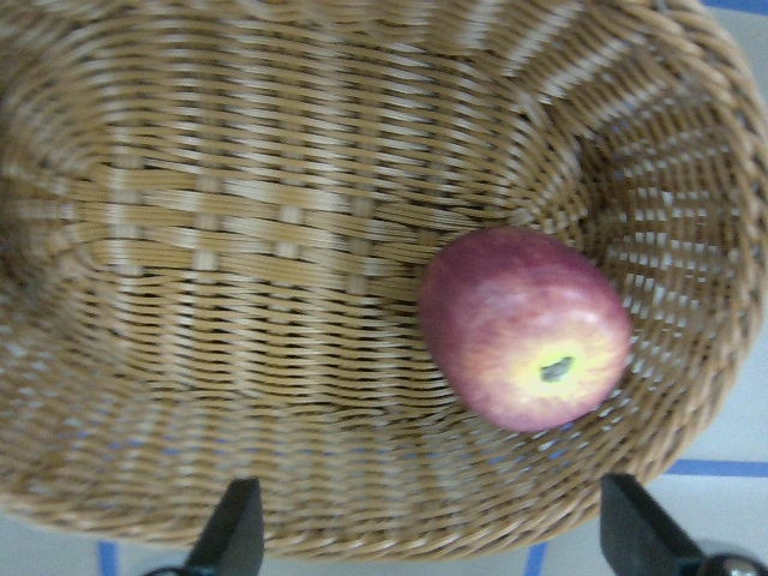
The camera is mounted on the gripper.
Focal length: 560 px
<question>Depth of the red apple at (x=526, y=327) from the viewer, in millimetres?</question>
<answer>201</answer>
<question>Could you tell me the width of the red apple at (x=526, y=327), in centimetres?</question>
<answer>7.3</answer>
